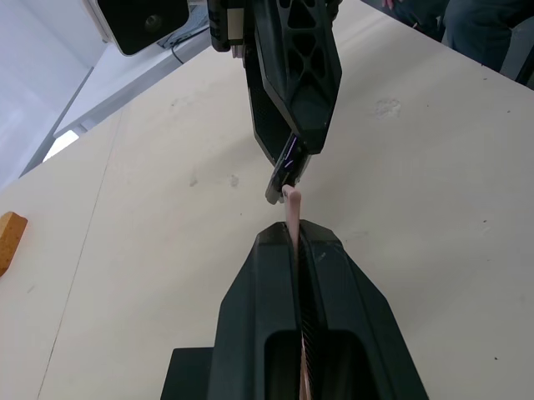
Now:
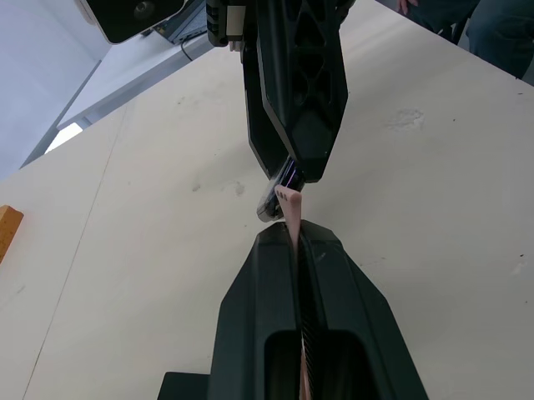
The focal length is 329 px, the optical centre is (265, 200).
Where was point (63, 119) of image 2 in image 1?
[59, 127]
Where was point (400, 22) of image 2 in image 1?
[380, 19]
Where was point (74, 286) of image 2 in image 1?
[82, 282]
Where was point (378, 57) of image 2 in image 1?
[360, 51]
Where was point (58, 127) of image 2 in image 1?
[55, 135]
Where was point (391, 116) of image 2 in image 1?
[372, 106]
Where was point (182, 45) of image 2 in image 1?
[172, 49]
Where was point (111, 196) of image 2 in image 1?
[112, 197]
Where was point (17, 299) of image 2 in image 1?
[27, 299]
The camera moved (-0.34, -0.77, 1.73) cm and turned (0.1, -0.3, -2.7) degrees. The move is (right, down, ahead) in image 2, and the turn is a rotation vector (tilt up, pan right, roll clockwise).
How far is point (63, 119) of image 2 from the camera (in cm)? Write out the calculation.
In image 1: (59, 127)
Lens distortion: small
Without the rotation = (59, 127) rotated by (-0.1, 0.3, 2.7) degrees = (65, 118)
Parallax in x = 65 − 63 = 2 px, too small to triangulate
Depth by eye ≈ 95.8 cm
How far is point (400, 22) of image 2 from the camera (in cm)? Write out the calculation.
In image 1: (380, 19)
Lens distortion: small
Without the rotation = (380, 19) rotated by (-0.1, 0.3, 2.7) degrees = (390, 25)
Parallax in x = 390 − 400 = -10 px
Pixels from centre = 390 − 265 = 125 px
Depth = (focal length × move right − pixels from centre × move ahead) / parallax = (329 × (-0.34) − 125 × 1.73) / (-10) = (-111.86 − 216.25) / (-10) = -328.11 / (-10) = 32.8 cm
